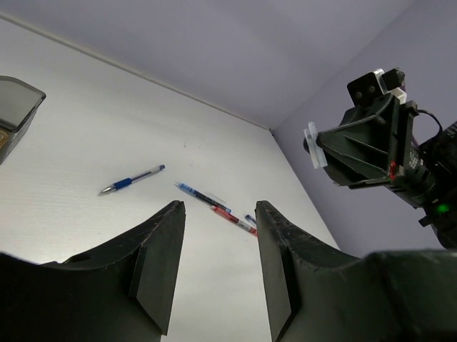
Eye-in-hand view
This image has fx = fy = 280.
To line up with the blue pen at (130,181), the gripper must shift left.
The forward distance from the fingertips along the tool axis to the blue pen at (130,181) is 17.1 cm.
